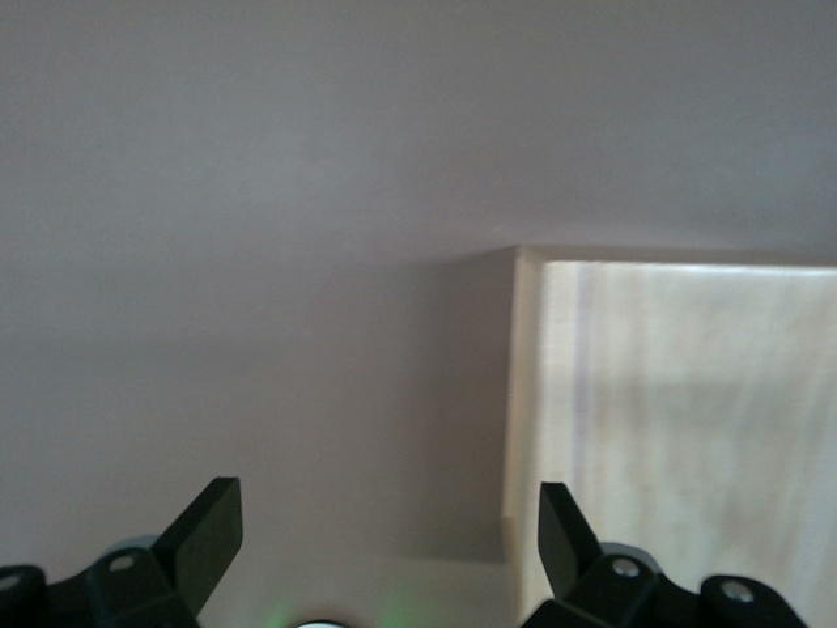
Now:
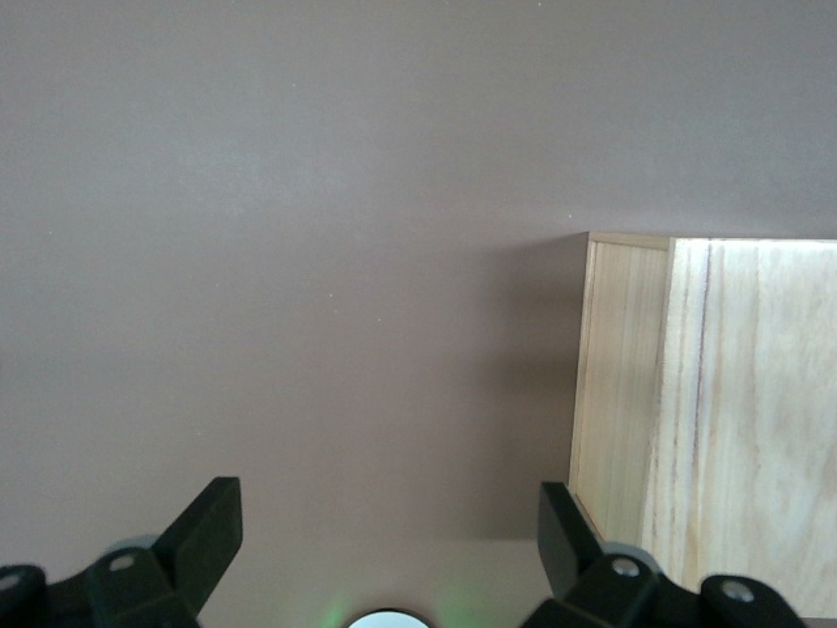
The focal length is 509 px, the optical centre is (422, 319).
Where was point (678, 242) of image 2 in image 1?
[550, 259]
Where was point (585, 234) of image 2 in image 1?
[512, 248]
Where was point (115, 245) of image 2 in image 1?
[59, 257]
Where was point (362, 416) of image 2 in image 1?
[295, 427]
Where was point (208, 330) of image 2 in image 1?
[146, 339]
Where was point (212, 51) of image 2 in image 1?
[142, 69]
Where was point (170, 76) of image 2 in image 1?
[104, 94]
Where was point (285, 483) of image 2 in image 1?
hidden
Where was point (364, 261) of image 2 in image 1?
[291, 272]
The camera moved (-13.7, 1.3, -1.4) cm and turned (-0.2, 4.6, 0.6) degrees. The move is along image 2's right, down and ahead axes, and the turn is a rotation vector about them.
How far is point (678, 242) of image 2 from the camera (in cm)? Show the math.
Same point in image 1: (550, 259)
Lens distortion: small
Corrected for the turn = (550, 259) rotated by (0.2, -4.6, -0.6) degrees = (507, 257)
Disparity in x = 507 - 678 = -171 px
Pixels from centre = 507 - 422 = 85 px
Depth = (focal length * move right - pixels from centre * move ahead) / disparity = (509 * (-13.7) - 85 * (-1.4)) / (-171) = (-6973.3 - (-119)) / (-171) = -6854.3 / (-171) = 40.1 cm
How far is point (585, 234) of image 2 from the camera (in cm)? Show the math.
Same point in image 1: (512, 248)
Lens distortion: small
Corrected for the turn = (512, 248) rotated by (0.2, -4.6, -0.6) degrees = (470, 246)
Disparity in x = 470 - 585 = -115 px
Pixels from centre = 470 - 422 = 48 px
Depth = (focal length * move right - pixels from centre * move ahead) / disparity = (509 * (-13.7) - 48 * (-1.4)) / (-115) = (-6973.3 - (-67.2)) / (-115) = -6906.1 / (-115) = 60.1 cm
